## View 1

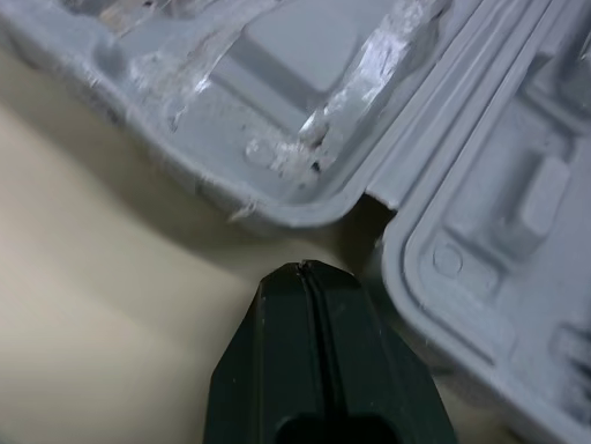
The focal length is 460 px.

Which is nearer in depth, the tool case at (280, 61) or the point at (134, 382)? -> The point at (134, 382) is in front.
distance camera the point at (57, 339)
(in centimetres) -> Around 9.1cm.
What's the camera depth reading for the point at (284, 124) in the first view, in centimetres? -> 11.6cm or so.
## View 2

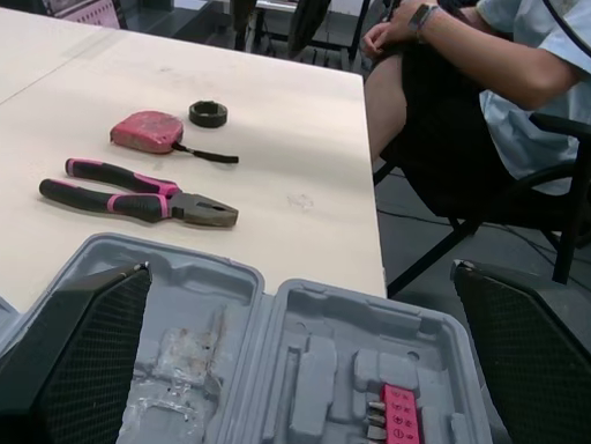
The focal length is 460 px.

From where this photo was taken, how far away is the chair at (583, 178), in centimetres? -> Approximately 97.6cm.
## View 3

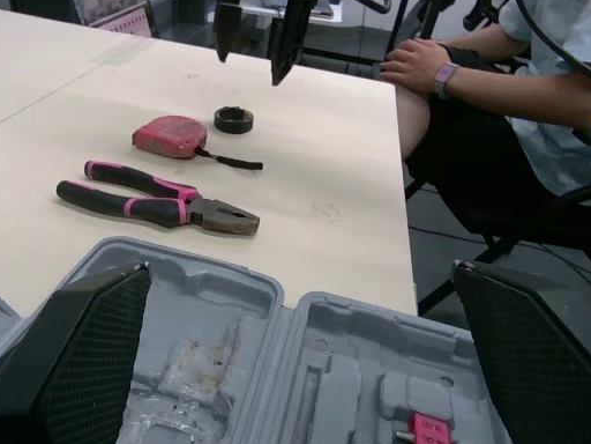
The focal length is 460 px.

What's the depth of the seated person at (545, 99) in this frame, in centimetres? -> I'd say 82.4cm.
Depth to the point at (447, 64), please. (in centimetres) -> I'd say 87.9cm.
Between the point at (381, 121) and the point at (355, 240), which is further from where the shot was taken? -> The point at (381, 121), it's more distant.
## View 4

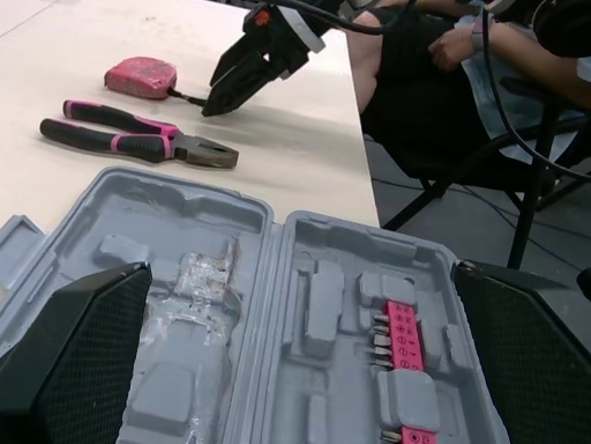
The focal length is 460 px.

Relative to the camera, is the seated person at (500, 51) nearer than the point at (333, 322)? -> no
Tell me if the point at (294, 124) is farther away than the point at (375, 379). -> yes
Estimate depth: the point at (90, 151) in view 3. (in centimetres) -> I'd estimate 40.4cm.
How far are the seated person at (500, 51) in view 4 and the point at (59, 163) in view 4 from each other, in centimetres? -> They're about 89.3cm apart.
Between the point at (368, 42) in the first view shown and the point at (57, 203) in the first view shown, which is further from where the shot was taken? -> That's the point at (368, 42) in the first view shown.
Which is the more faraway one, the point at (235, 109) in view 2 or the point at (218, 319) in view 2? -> The point at (235, 109) in view 2 is farther.
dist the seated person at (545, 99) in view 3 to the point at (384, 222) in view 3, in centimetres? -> About 60.6cm, straight-line.
